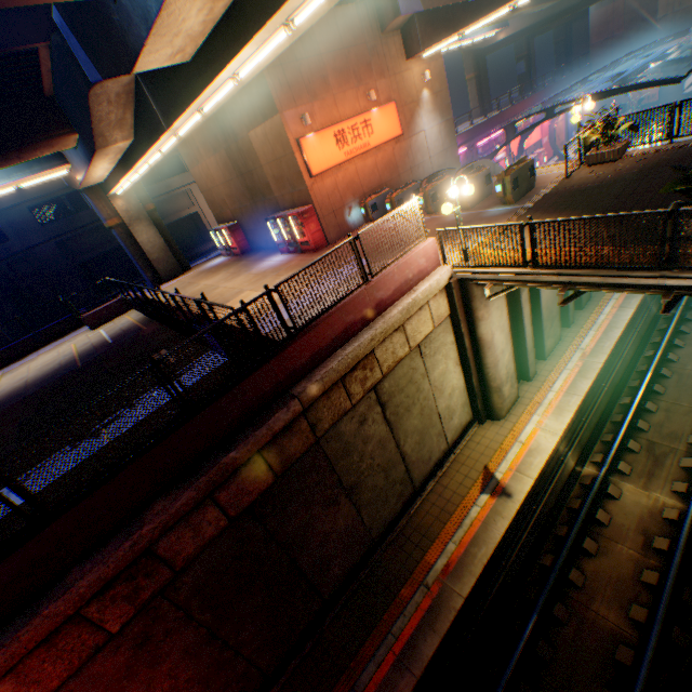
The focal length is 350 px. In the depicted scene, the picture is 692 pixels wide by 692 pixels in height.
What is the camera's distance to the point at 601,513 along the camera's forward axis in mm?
10172

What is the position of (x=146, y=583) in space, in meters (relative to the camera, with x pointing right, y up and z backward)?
(-3.52, -4.19, -6.11)

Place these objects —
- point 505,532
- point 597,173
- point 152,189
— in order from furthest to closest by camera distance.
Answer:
point 152,189
point 597,173
point 505,532

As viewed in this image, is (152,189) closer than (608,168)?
No

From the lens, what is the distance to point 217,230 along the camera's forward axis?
23.8 m

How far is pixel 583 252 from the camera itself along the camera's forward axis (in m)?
7.41

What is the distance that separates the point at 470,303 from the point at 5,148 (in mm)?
16625

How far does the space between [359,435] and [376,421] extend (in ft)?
2.21

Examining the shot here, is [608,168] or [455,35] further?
[455,35]

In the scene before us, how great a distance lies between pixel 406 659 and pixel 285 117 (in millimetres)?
18677

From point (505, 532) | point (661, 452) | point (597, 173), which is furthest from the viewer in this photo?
point (597, 173)

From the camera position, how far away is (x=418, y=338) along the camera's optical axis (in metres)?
9.93

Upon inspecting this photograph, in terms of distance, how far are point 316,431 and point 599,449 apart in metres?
10.3

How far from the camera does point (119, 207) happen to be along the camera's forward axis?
878 inches

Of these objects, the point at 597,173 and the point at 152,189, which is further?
the point at 152,189

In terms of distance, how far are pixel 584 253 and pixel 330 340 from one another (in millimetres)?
6279

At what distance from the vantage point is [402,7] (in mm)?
15688

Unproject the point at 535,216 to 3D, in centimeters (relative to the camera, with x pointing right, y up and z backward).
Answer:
(604, 411, -1101)

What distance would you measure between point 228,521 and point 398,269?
7052 millimetres

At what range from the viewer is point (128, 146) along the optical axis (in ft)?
46.2

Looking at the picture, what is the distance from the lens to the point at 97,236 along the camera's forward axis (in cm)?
3125

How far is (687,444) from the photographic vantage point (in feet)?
36.1

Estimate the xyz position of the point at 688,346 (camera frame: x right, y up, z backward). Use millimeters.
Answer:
(13878, -22, -14031)
